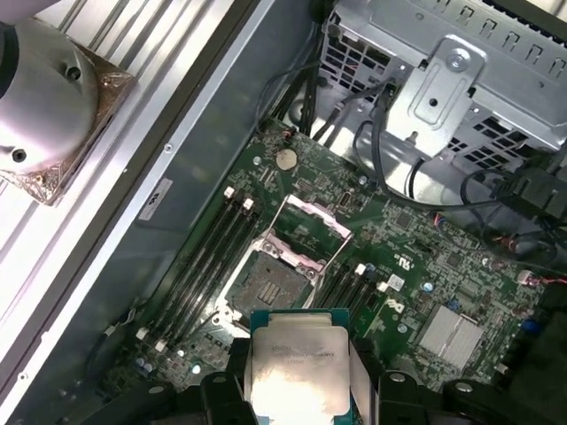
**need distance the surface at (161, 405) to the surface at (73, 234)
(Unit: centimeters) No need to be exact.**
Approximately 32 cm

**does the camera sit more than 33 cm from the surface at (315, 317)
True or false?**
False

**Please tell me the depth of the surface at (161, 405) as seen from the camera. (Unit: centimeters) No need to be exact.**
Approximately 10 cm

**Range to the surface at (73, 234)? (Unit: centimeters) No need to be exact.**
Approximately 36 cm

